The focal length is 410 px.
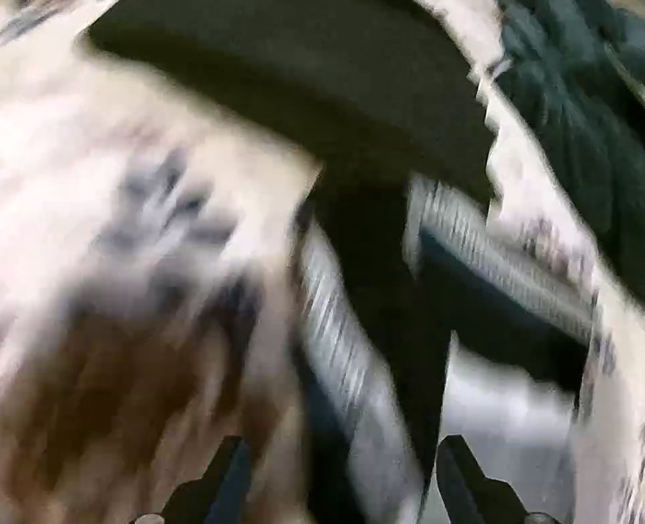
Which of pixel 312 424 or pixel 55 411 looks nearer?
pixel 55 411

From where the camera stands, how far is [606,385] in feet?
1.231

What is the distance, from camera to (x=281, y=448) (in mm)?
175

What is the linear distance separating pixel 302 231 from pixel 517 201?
10.23 inches

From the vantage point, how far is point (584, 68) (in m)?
0.468

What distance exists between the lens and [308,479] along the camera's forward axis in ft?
0.575

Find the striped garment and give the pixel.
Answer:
(378, 348)

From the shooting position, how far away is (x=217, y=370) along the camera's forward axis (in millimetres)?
174

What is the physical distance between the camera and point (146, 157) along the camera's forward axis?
7.59 inches

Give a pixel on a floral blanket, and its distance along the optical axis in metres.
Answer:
(2, 227), 0.142 metres

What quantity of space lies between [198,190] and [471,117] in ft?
0.753

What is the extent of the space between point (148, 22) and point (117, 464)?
0.234m

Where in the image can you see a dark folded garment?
[297,52]

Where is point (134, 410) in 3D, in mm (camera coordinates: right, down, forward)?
(-78, 57, 148)

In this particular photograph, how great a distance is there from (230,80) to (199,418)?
0.598 ft

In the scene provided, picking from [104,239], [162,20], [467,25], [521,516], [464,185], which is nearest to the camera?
[521,516]

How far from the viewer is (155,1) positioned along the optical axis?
208 mm

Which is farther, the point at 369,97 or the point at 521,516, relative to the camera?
the point at 369,97

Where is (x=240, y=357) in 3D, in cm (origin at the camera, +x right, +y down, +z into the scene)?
(-3.8, 4.3, 18.3)

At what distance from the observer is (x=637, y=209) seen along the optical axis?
16.19 inches
